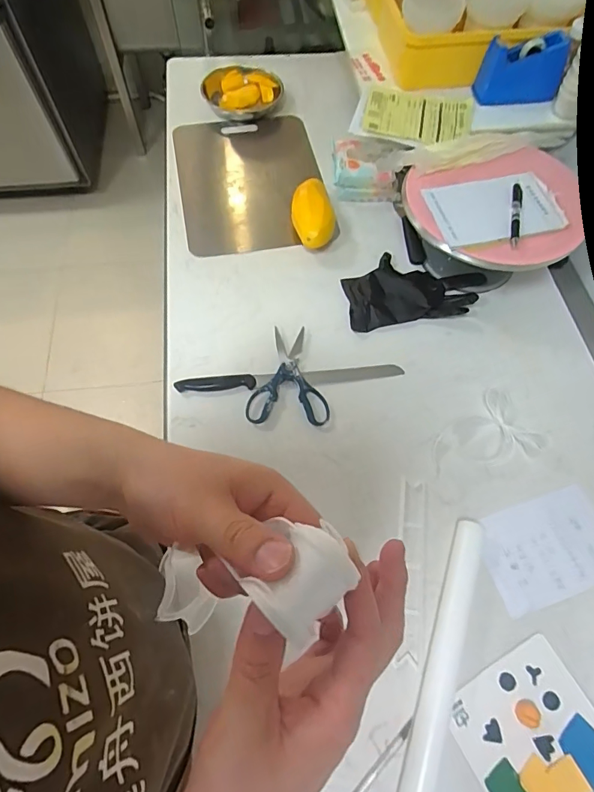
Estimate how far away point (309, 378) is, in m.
0.686
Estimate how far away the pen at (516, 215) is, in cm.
66.3
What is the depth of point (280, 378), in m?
0.690
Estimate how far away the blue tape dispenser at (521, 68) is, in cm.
74.6
